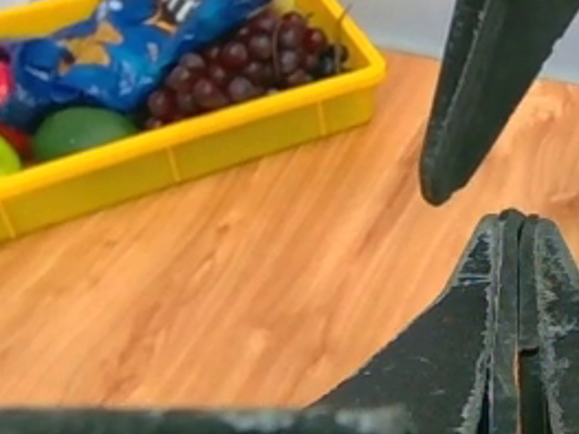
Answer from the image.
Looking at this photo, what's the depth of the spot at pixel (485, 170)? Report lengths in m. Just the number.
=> 0.779
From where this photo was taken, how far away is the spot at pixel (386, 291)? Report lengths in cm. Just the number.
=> 70.2
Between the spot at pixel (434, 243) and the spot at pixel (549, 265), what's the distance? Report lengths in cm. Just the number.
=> 61.7
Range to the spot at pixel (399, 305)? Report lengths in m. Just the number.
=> 0.691
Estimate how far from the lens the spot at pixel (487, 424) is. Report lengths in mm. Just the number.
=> 75
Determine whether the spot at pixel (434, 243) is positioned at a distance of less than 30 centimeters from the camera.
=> No.
